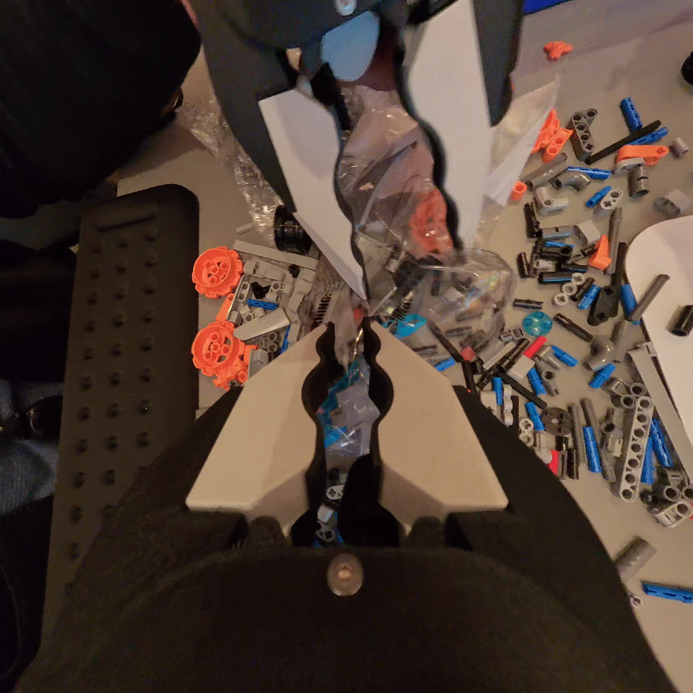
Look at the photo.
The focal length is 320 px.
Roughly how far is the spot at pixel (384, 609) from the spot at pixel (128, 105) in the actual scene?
32.8 cm.
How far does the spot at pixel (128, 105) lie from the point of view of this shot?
23.5 cm.
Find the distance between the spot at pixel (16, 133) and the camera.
22.1 cm.
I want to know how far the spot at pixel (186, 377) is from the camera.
22.3 cm.
